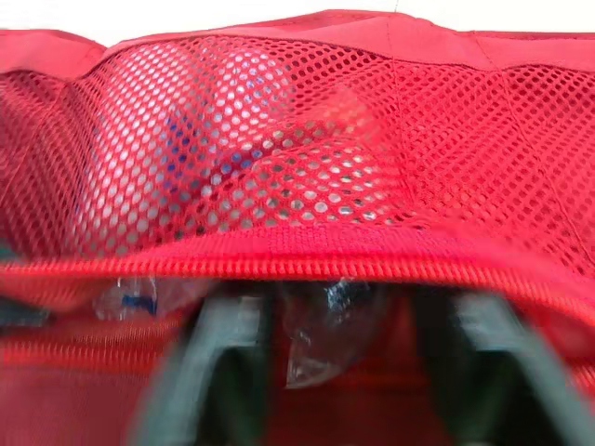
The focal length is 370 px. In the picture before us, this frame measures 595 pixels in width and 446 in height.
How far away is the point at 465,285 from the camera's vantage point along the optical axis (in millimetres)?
62

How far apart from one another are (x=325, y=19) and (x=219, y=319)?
0.128m

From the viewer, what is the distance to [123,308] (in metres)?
0.083

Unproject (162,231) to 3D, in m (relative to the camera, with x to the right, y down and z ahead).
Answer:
(-0.036, 0.002, 0.093)

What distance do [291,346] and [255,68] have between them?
8.6 centimetres

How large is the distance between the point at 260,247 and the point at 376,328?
3.4cm

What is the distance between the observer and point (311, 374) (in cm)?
8.1

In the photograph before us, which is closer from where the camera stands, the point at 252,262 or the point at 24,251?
the point at 252,262

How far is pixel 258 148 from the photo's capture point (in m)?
0.096

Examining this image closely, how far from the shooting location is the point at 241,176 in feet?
0.298

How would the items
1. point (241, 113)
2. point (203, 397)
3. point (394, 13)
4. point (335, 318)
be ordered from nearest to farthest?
point (203, 397)
point (335, 318)
point (241, 113)
point (394, 13)

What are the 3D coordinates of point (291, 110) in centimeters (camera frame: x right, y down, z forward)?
(-0.3, -3.4, 10.8)

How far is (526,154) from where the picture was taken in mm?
109

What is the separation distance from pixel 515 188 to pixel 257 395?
88 mm

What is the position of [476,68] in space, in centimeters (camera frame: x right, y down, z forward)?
(6.6, -5.8, 13.4)

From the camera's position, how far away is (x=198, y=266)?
0.062m

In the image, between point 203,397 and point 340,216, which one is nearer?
point 203,397

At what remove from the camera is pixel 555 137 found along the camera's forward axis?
0.115 m

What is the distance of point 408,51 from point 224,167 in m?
0.088

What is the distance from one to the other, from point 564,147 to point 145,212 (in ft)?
0.417

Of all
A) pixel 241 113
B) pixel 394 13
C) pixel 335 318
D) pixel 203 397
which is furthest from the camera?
pixel 394 13

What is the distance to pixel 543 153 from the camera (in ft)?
0.360

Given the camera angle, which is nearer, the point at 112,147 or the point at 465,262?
the point at 465,262
